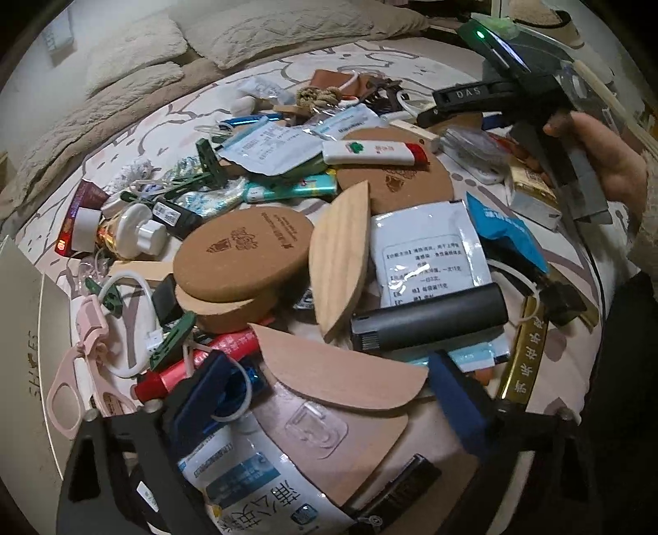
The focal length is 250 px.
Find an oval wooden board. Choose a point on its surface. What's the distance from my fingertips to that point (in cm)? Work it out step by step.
Where the fingertips would meet: pixel (326, 348), depth ≈ 13.1 cm
Oval wooden board: pixel (341, 233), depth ≈ 13.8 cm
Forward = object depth − fingertip depth = 13.8 − 13.1 = 0.7 cm
Right of the fingertips ≈ 0.9 cm
Down from the fingertips ≈ -6.2 cm
Total distance = √(forward² + right² + down²) = √(0.7² + 0.9² + (-6.2)²) = 6.3 cm
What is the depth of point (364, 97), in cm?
26.5
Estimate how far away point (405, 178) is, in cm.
17.1
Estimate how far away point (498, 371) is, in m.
0.112
